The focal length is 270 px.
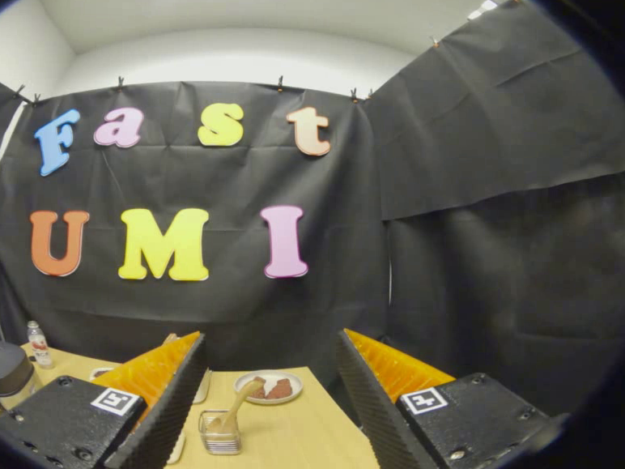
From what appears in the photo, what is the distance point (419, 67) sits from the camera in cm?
89.2

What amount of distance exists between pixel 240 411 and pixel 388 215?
1005mm

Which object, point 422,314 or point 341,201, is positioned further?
point 341,201

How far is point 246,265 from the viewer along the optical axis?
0.95 meters

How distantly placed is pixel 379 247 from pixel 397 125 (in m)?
0.64

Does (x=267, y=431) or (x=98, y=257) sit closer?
(x=267, y=431)

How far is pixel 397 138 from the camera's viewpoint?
108.3 cm

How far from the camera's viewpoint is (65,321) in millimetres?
615

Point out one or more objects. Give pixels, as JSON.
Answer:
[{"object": "plate", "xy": [268, 385]}, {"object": "holder", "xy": [218, 440]}, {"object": "spoon", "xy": [240, 401]}]

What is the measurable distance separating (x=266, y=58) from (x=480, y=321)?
70.56 inches

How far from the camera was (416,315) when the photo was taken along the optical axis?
92.8 centimetres

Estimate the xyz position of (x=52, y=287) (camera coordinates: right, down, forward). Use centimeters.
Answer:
(-98.7, 24.4, 60.3)

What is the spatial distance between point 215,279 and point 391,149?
39.11 inches

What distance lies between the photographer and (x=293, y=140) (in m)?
1.12

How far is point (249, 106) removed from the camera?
110.9cm

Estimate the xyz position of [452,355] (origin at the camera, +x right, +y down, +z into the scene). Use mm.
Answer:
(515, 469, 733)

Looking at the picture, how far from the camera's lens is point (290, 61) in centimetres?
127.9
